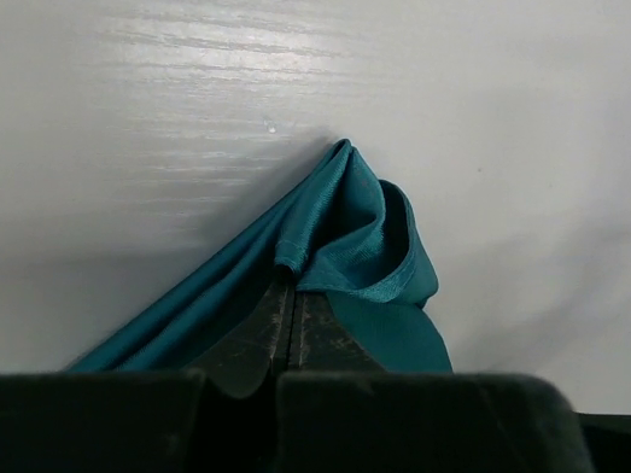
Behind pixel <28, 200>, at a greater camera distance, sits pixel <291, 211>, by 3.6 centimeters.
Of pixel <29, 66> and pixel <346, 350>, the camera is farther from pixel <29, 66>.
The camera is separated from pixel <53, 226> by 12.8 centimeters.
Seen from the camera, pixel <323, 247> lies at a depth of 14.8 centimeters.
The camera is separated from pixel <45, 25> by 11.2 centimeters.
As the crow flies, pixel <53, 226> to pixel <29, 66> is 4.1 centimeters.
